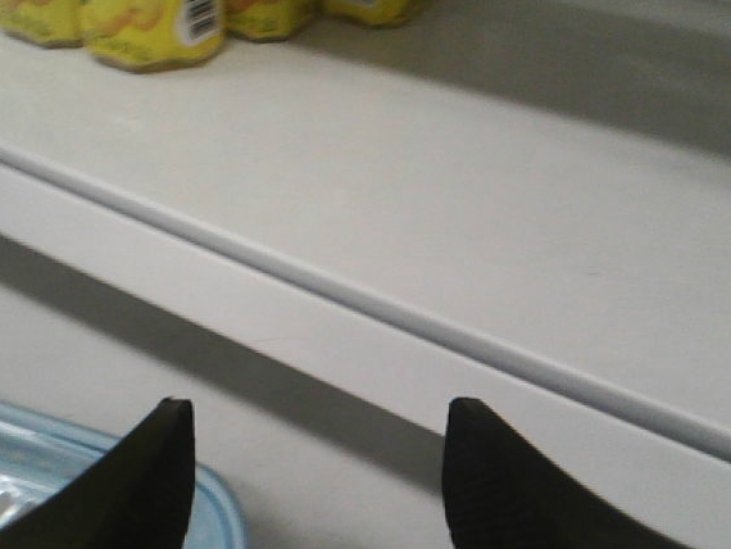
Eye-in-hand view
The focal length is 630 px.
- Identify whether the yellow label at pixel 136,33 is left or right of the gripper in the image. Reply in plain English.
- To line up with the yellow label at pixel 136,33, the gripper must shift left.
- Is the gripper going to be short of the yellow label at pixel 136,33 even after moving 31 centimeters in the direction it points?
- No.
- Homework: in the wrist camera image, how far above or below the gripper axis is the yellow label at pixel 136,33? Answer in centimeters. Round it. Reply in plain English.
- In the tool frame, the yellow label at pixel 136,33's up/down displacement from the approach line is 7 centimeters up.
